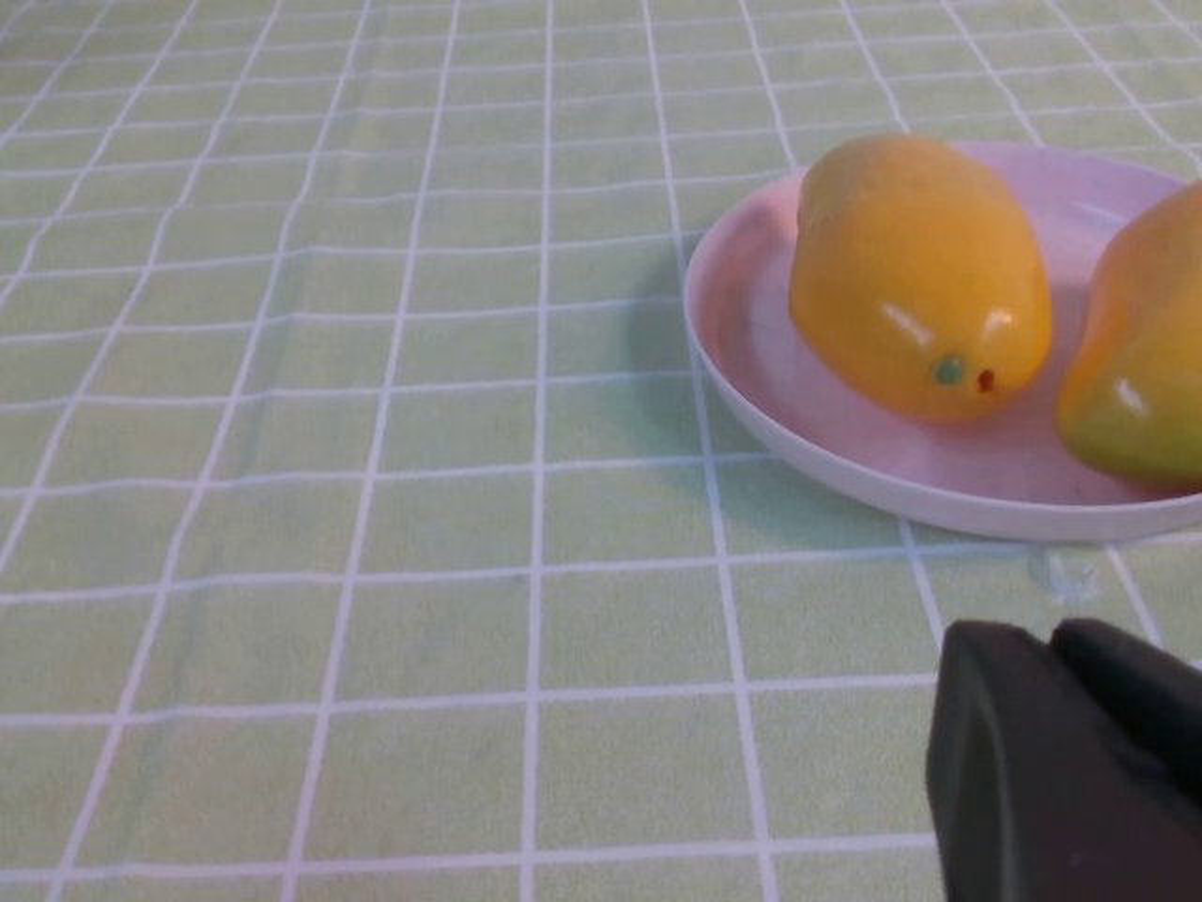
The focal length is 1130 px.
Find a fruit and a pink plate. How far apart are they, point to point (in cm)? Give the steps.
Fruit: at (921, 273), depth ≈ 28.9 cm
Pink plate: at (752, 356), depth ≈ 35.5 cm
Offset across the image ≈ 3.6 cm
Depth offset = 35.5 - 28.9 = 6.6 cm
Total distance = √(offset across the image² + depth offset²) = √(3.6² + 6.6²) = 7.5 cm
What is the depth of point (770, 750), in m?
0.253
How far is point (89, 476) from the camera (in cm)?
33.8
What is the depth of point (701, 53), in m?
0.537
